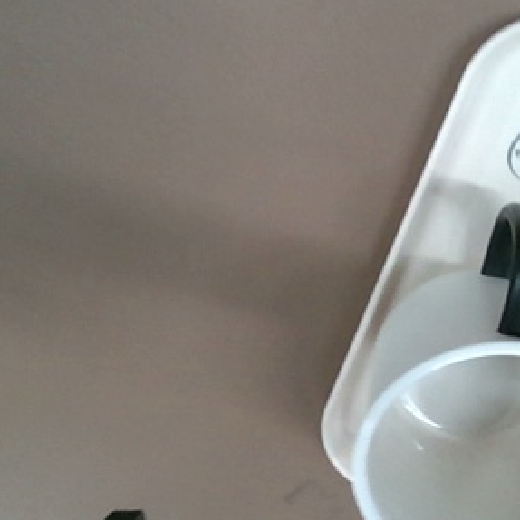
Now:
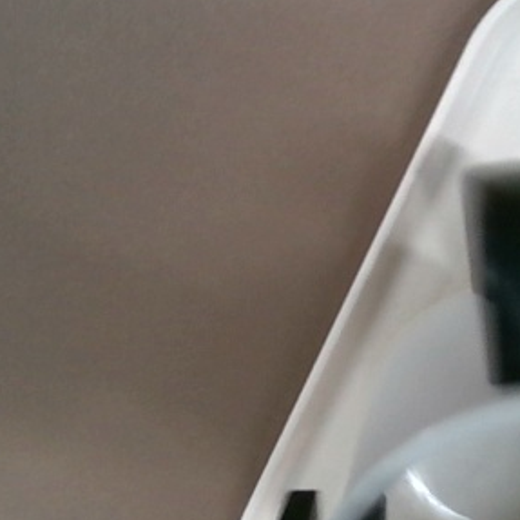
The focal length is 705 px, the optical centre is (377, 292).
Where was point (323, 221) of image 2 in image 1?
[369, 200]
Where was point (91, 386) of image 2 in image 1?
[208, 330]
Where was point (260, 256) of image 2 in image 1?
[326, 227]
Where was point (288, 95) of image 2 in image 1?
[341, 116]
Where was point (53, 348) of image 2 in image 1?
[179, 305]
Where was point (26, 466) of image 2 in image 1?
[161, 393]
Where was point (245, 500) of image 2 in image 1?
[323, 401]
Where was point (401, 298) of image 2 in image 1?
[426, 247]
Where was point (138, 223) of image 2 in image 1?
[239, 211]
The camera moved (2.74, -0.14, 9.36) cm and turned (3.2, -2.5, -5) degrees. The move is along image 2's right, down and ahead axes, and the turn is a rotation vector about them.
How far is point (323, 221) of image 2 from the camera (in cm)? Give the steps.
In image 1: (369, 200)
Lens distortion: small
Without the rotation = (369, 200) rotated by (-3.2, 2.5, 5) degrees = (406, 241)
Disparity in x = 406 − 323 = 83 px
Pixels from centre = 406 − 377 = 29 px
Depth = (focal length × move right − pixels from centre × move ahead) / disparity = (705 × 2.74 − 29 × 9.36) / 83 = (1931.7 − 271.44) / 83 = 1660.26 / 83 = 20.0 cm
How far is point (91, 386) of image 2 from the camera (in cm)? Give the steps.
In image 1: (208, 330)
Lens distortion: small
Without the rotation = (208, 330) rotated by (-3.2, 2.5, 5) degrees = (235, 356)
Disparity in x = 235 − 91 = 144 px
Pixels from centre = 235 − 377 = -142 px
Depth = (focal length × move right − pixels from centre × move ahead) / disparity = (705 × 2.74 − (-142) × 9.36) / 144 = (1931.7 − (-1329.12)) / 144 = 3260.82 / 144 = 22.6 cm
